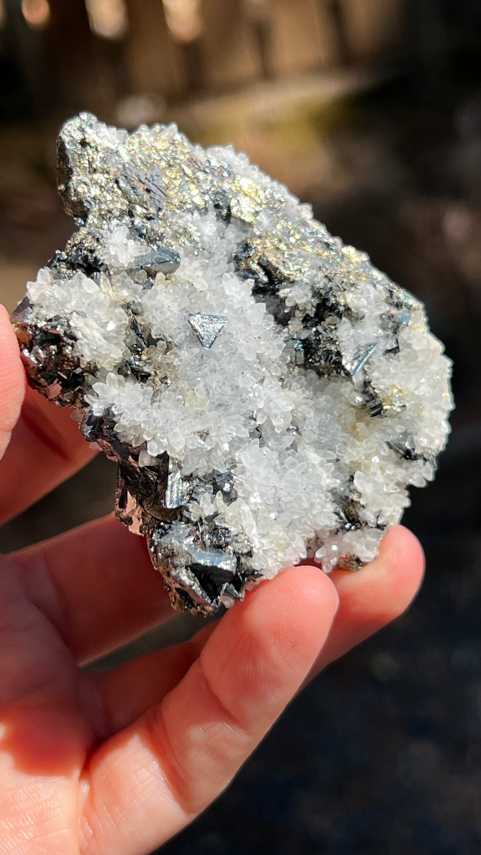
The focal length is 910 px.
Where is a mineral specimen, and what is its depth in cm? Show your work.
Location: (228, 362)
Edges: (68, 123), (365, 561)
Apparent size = √((365 − 68)² + (561 − 123)²) = 529 px
Real size ≈ 8.8 cm
Distance from the camera = focal length × real size ÷ apparent size = 910 × 8.8 ÷ 529 = 15.1 cm
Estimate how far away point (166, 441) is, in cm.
14.4
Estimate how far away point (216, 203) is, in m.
0.158
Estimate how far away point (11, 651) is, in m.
0.162
